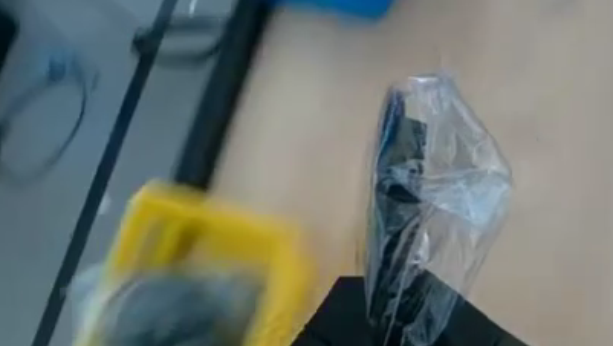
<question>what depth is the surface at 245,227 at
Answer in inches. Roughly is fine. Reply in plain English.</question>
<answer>I'd say 11 in.</answer>
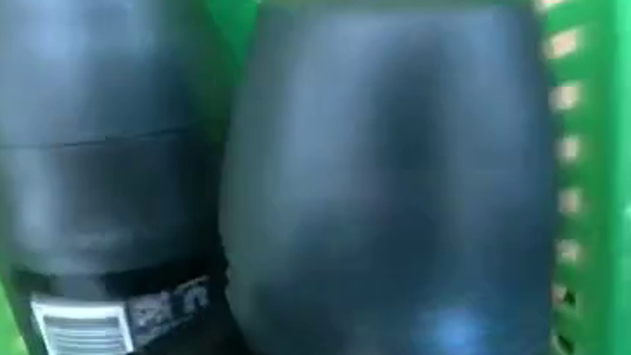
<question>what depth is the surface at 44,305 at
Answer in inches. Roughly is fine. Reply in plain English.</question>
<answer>I'd say 4 in.</answer>
